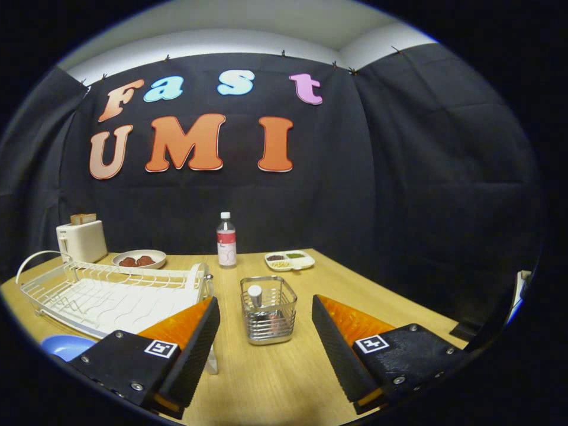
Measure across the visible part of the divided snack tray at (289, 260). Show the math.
Physical size ≈ 15.8 cm
Opposite edges: (265, 262), (313, 259)
Size in pixels = sqrt((313 - 265)^2 + (262 - 259)^2) = 48 px
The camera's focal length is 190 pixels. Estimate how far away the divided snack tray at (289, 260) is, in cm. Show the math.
Depth = focal length * physical size / size in pixels = 190 * 15.8 / 48 = 62.5 cm
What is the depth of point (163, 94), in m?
0.68
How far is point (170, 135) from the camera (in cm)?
71.8
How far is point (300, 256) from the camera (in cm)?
65.5
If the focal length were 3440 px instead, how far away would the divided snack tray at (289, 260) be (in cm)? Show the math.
Depth = focal length * physical size / size in pixels = 3440 * 15.8 / 48 = 1132.3 cm
